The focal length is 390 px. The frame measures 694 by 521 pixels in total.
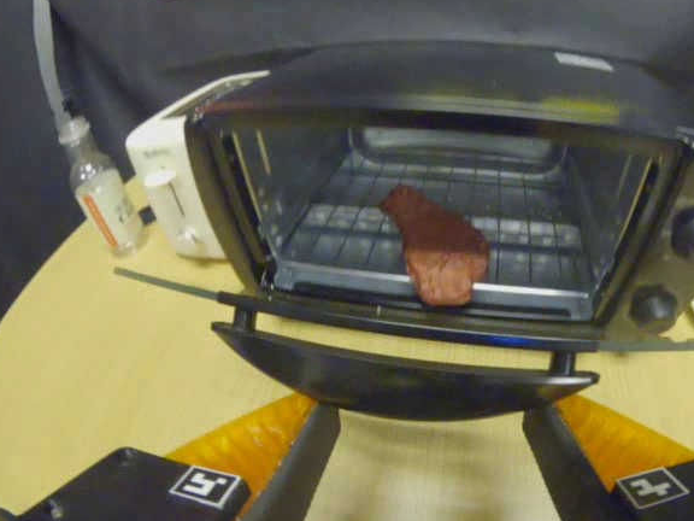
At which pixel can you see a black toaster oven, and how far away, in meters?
(487, 198), 0.356 meters

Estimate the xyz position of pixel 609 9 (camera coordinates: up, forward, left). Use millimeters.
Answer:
(391, 317, -324)

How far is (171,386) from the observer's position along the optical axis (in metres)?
0.29

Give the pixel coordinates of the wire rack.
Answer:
(390,236)

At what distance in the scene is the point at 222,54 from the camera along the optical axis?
501mm

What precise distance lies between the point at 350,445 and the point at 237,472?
0.559ft

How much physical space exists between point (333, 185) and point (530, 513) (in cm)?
36.6

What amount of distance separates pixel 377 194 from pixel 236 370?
0.749ft

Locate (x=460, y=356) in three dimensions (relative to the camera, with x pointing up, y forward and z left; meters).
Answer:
(-0.085, 0.278, -0.083)

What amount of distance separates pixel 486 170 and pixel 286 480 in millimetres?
398

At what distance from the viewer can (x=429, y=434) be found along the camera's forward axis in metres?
0.23

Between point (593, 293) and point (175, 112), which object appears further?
point (175, 112)

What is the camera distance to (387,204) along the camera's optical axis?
0.32 m

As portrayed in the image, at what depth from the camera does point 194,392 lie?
28.8 centimetres

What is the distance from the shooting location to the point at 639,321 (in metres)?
0.21

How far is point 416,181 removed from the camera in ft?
1.29

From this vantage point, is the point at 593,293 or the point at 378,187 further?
the point at 378,187

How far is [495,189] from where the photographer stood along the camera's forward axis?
1.202ft
